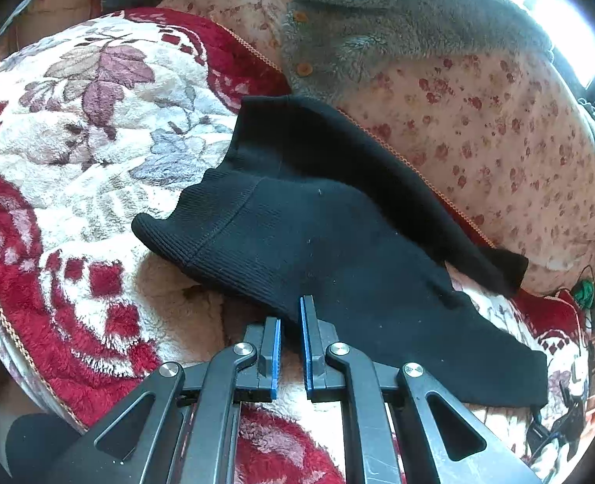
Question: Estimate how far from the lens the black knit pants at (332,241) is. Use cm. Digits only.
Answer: 16.7

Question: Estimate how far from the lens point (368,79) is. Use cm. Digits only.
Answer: 32.1

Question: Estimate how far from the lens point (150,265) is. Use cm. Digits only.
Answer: 14.0

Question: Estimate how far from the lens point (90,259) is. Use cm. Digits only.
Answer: 12.4

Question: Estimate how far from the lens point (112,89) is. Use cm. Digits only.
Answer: 16.6

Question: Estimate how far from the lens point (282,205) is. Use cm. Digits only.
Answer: 15.1

